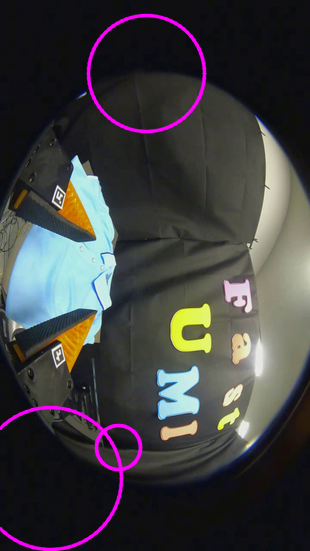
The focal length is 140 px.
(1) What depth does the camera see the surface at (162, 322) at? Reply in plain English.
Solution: The picture puts the surface at (162, 322) at a depth of 85.1 centimeters.
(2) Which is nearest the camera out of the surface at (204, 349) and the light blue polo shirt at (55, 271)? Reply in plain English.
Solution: The nearer to the camera, of the surface at (204, 349) and the light blue polo shirt at (55, 271), is the light blue polo shirt at (55, 271).
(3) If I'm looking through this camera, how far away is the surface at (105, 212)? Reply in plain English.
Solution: Seen from the camera, the surface at (105, 212) lies at a depth of 35.6 centimeters.
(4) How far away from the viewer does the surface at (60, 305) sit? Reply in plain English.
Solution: The depth at the surface at (60, 305) is 18.4 centimeters.
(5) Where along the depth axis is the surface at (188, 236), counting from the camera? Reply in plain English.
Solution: The distance from the camera to the surface at (188, 236) is 90.5 centimeters.
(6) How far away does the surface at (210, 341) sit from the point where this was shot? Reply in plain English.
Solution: Judging by eye, the surface at (210, 341) is 78.4 centimeters from the camera.
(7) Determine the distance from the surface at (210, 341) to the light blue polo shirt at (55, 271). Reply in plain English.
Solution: The straight-line distance between the surface at (210, 341) and the light blue polo shirt at (55, 271) is 97.7 centimeters.
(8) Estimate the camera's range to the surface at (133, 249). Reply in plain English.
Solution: Measured from the camera, the surface at (133, 249) is 94.7 centimeters away.
